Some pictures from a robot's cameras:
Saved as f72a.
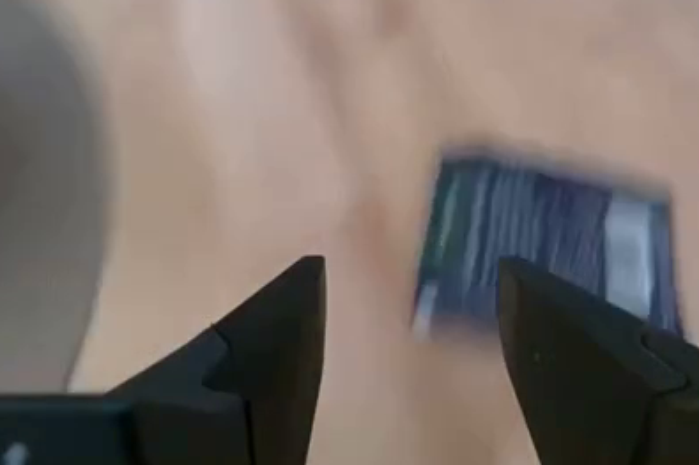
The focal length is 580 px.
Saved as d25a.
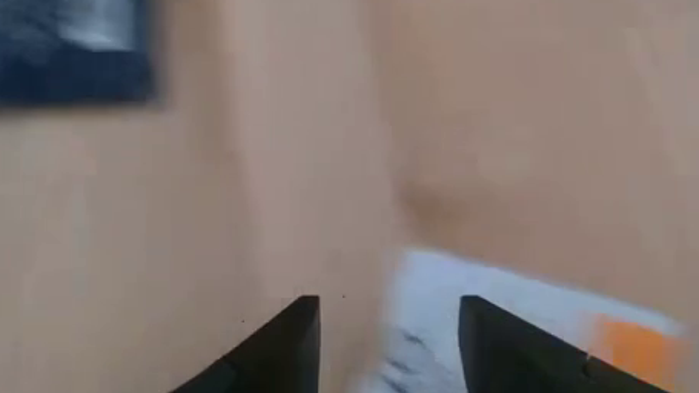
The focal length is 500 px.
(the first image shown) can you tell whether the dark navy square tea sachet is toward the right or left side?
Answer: right
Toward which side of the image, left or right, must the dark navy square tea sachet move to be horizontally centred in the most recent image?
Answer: right
